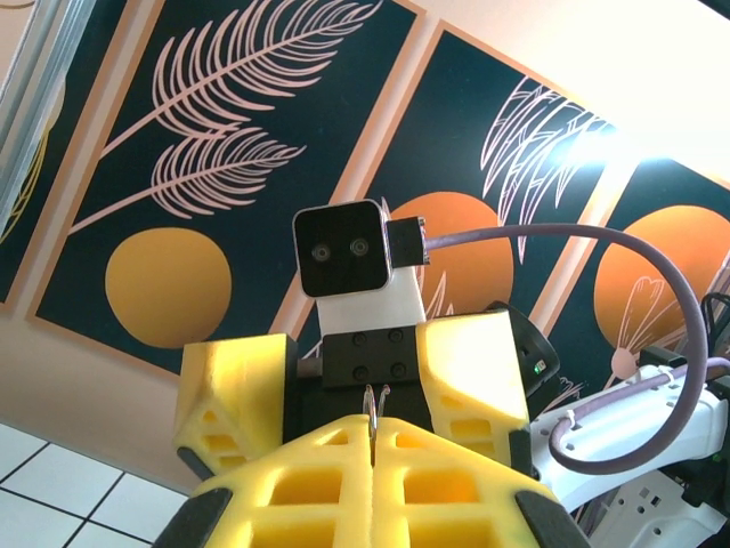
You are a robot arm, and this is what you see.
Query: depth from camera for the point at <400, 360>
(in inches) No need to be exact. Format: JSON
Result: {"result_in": 7}
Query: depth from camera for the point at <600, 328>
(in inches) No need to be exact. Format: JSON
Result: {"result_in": 28}
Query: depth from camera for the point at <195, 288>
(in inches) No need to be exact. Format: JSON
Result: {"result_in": 26}
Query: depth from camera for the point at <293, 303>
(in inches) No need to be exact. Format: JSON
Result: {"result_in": 26}
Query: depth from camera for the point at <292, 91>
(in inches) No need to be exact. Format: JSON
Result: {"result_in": 24}
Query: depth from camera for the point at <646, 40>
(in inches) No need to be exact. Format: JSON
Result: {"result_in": 25}
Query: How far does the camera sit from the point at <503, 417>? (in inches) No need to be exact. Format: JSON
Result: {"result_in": 5}
